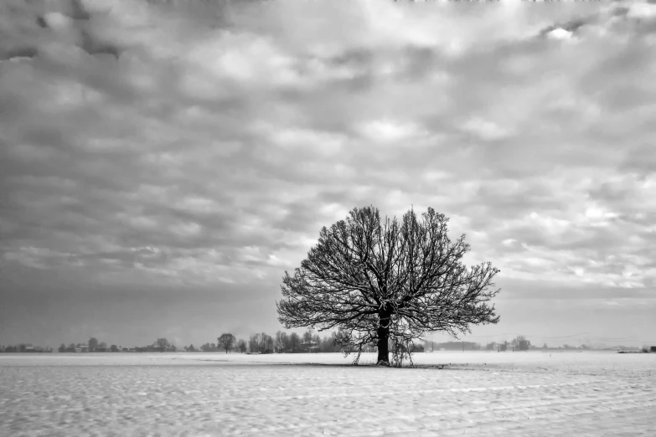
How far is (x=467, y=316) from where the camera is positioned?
37469 mm

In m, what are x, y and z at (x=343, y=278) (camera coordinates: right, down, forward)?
(1.10, 4.38, 38.84)

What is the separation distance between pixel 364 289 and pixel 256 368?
9.67 metres

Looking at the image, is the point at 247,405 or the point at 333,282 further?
the point at 333,282

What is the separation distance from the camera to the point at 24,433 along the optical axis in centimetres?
1056

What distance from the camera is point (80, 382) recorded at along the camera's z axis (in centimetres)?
2478

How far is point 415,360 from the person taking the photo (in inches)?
2544

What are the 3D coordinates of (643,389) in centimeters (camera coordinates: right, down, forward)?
(1258, 684, 2122)

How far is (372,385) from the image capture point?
2164 centimetres

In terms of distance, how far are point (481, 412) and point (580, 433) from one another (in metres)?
3.35

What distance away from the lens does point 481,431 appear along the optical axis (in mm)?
11156

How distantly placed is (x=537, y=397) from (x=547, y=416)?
15.3 ft

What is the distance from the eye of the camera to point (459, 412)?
14.0 metres

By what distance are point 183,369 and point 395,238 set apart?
709 inches

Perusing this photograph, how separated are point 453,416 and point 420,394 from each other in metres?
4.92

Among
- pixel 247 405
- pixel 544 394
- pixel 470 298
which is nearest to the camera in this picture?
pixel 247 405

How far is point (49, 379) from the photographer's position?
88.7 ft

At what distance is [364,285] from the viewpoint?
128ft

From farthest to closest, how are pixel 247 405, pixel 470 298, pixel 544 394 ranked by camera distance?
pixel 470 298 > pixel 544 394 > pixel 247 405

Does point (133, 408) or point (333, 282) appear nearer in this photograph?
point (133, 408)

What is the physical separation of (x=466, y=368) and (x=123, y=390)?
2689cm

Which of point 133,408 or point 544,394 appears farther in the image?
point 544,394

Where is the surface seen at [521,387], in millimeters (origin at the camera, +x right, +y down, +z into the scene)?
(7829, 6830, 21500)
